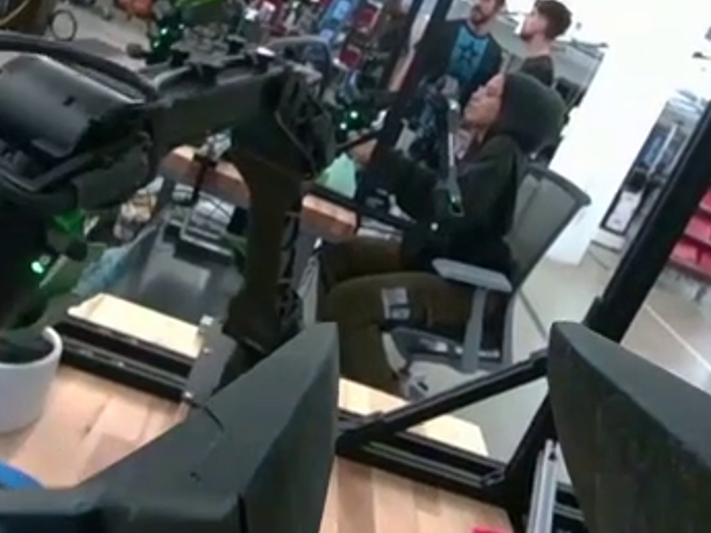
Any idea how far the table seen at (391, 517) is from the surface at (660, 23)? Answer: 4.54m
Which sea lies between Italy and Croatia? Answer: The Adriatic Sea
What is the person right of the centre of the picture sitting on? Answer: They are sitting on a grey office chair with armrests.
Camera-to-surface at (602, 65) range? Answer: 4.51m
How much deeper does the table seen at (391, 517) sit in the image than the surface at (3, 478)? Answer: 0.18m
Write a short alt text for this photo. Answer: A view past dark gripper fingers of a workshop with robot arms, a seated person and two people standing in the background.
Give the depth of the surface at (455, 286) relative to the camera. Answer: 2.17m
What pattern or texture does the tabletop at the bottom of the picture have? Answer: Light wood grain in strips
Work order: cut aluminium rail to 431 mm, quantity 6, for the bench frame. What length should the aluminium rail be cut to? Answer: 431 mm
